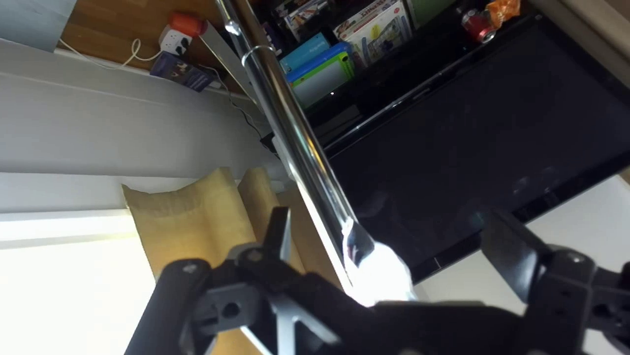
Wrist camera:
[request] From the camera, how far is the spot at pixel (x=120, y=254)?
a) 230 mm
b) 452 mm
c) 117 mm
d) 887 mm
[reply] d)
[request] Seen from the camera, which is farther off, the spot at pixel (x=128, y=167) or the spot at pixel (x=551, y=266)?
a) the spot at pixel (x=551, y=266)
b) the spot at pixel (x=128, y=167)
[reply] b)
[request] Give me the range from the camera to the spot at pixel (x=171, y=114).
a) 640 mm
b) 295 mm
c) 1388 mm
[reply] c)
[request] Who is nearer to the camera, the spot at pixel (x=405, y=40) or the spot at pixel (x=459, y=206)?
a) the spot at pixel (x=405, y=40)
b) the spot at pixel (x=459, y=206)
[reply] b)
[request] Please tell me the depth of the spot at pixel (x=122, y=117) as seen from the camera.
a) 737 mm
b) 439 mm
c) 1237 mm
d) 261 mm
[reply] c)
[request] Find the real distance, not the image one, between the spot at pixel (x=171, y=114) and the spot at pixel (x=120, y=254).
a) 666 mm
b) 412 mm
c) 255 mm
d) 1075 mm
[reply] a)
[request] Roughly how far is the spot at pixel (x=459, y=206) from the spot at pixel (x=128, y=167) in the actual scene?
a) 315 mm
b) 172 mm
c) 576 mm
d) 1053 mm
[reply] d)
